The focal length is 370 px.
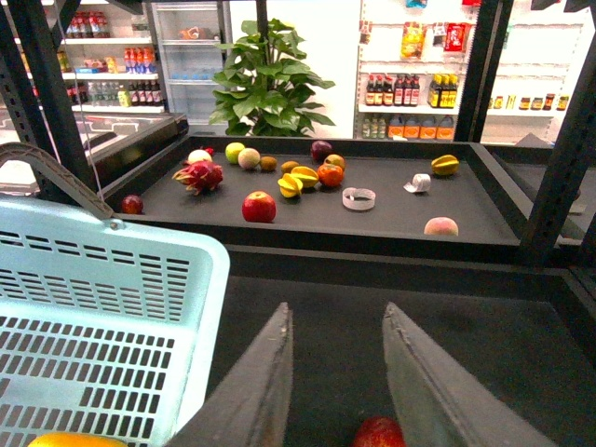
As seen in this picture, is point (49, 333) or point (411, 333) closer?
point (411, 333)

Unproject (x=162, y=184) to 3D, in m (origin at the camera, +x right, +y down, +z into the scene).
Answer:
(-0.445, -0.142, 1.211)

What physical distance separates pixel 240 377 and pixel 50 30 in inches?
36.10

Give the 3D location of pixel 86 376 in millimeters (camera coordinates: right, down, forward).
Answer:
(-266, 186, 461)

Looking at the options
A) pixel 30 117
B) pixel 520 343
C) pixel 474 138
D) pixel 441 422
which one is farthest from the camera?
pixel 474 138

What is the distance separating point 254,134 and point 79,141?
111.9cm

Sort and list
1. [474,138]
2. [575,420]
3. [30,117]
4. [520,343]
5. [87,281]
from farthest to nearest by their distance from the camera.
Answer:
[474,138], [30,117], [520,343], [575,420], [87,281]

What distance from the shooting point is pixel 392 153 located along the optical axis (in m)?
1.400

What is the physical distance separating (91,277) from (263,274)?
0.405 meters

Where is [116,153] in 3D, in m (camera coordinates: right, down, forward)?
(-0.554, -0.229, 1.127)

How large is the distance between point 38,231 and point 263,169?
955mm

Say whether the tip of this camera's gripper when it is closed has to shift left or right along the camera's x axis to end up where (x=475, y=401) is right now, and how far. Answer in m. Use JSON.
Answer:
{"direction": "right", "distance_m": 0.023}

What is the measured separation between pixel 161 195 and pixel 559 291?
104.7 cm

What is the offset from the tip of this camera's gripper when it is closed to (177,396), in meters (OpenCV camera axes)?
(-0.160, 0.189, 0.362)

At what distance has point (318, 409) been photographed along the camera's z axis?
54.1cm

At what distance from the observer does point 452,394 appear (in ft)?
0.214

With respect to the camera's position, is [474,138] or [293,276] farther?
[474,138]

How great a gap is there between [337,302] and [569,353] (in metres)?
0.406

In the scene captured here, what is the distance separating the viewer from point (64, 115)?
0.764 metres

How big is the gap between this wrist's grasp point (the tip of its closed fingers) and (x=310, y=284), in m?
0.691

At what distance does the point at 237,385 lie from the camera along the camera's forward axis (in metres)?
0.068

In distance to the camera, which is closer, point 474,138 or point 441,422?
point 441,422

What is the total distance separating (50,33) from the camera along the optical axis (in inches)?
28.09

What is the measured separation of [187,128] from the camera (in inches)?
57.26

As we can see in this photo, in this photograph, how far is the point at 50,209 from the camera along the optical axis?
373mm

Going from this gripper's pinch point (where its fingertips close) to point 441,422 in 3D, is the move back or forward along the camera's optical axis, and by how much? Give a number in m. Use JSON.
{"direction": "back", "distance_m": 0.036}

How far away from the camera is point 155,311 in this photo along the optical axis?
47.9 cm
